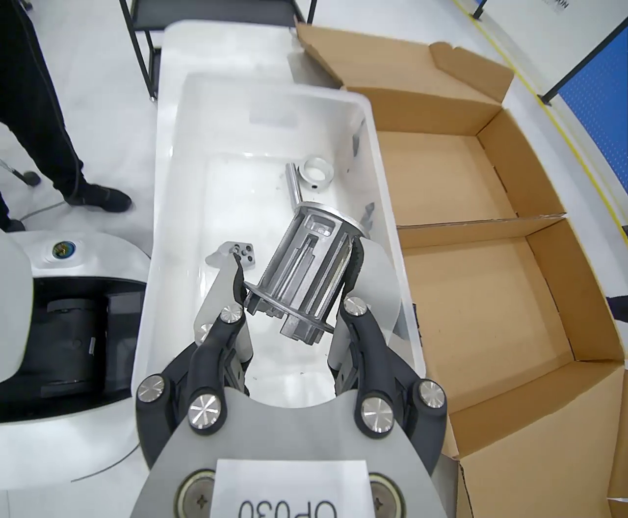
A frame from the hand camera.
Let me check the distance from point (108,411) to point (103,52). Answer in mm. 1859 mm
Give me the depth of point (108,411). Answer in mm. 459 mm
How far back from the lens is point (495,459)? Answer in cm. 18.8 cm
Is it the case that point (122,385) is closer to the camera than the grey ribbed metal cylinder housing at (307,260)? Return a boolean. false
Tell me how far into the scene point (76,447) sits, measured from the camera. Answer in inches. 16.6 in
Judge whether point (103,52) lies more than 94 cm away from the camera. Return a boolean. true
